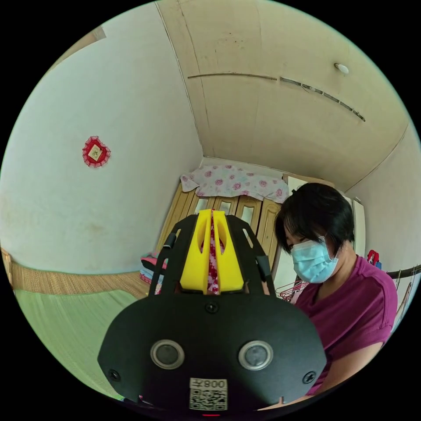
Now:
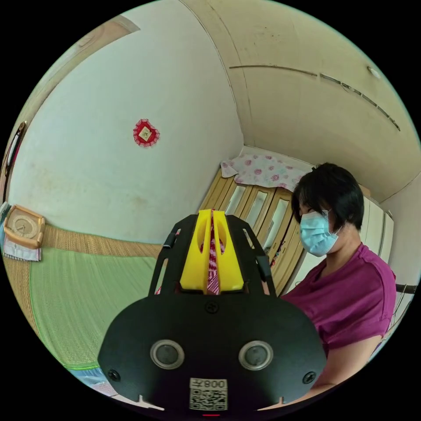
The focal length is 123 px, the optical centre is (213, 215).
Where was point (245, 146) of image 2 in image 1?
[205, 157]
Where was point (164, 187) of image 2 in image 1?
[121, 210]
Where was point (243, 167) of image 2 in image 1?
[203, 179]
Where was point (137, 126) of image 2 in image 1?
[87, 145]
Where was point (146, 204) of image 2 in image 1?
[103, 231]
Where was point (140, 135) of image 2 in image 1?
[90, 154]
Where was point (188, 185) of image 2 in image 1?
[147, 204]
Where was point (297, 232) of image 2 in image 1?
[267, 236]
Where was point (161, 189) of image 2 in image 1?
[117, 213]
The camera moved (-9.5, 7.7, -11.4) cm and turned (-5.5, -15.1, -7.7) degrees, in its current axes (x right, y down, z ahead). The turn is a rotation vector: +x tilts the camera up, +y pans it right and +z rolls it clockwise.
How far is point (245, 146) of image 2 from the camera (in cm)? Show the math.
Match in image 1: (205, 157)
Lens distortion: too large to triangulate
Estimated depth ~ 368.9 cm
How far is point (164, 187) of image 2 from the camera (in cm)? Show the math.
Match in image 1: (121, 210)
Lens distortion: too large to triangulate
Estimated depth ~ 195.8 cm
